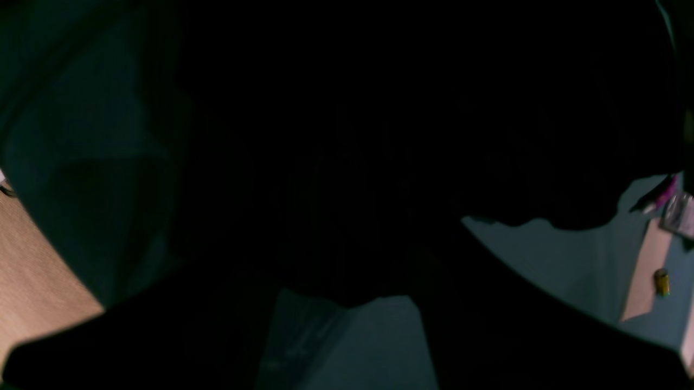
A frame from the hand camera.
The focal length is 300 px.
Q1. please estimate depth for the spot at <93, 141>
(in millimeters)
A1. ~130 mm

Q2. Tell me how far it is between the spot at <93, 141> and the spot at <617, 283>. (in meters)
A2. ~0.514 m

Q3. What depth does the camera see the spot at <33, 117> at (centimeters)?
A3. ~13.0 cm

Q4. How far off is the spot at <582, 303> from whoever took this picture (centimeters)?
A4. ~34.2 cm

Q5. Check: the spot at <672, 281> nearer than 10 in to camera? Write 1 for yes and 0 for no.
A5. 0

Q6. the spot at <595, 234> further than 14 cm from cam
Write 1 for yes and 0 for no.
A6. 1

